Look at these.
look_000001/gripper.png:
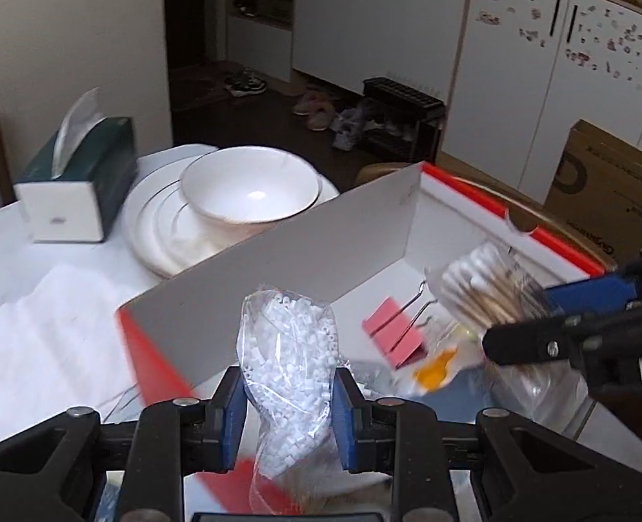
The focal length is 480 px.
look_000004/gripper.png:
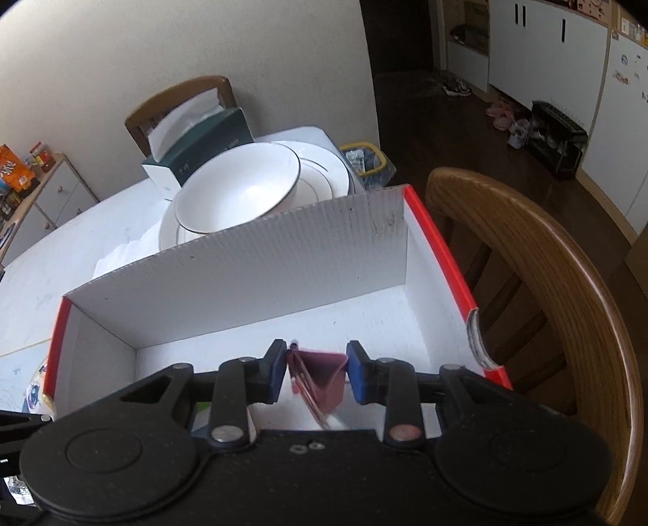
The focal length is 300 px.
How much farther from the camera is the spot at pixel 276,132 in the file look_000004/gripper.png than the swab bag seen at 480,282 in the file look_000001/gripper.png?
87.9 cm.
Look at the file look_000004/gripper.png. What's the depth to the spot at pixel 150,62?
~72.6 cm.
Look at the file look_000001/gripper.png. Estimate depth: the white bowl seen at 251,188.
~42.5 cm.
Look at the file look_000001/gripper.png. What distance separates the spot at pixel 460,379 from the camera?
~26.1 cm.
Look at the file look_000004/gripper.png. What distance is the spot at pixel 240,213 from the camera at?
~27.1 cm.
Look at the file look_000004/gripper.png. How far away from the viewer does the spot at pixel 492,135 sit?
~155.3 cm.
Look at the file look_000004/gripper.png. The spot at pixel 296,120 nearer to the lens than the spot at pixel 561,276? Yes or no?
No.
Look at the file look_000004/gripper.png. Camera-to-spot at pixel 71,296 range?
~18.6 cm.
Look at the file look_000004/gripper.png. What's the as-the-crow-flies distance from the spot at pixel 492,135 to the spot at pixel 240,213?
~194.7 cm.
